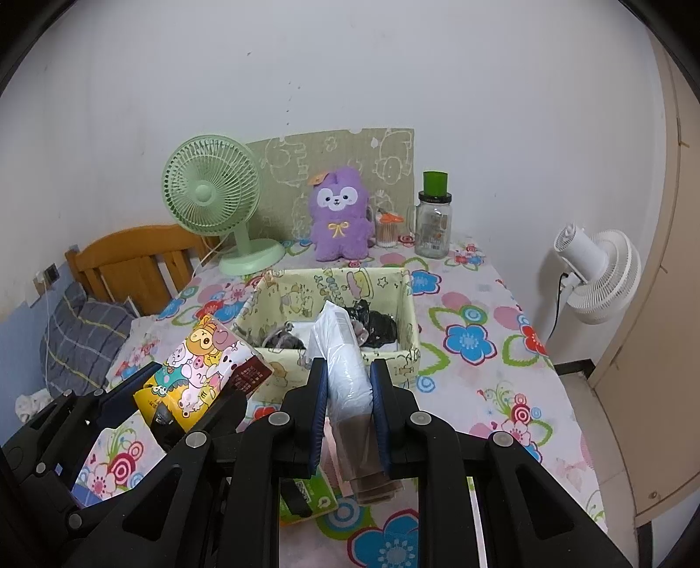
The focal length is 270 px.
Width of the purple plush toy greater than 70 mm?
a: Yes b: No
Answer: a: Yes
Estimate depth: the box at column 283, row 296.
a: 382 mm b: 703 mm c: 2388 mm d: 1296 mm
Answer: a: 382 mm
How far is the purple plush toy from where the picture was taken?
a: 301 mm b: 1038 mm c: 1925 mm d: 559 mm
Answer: d: 559 mm
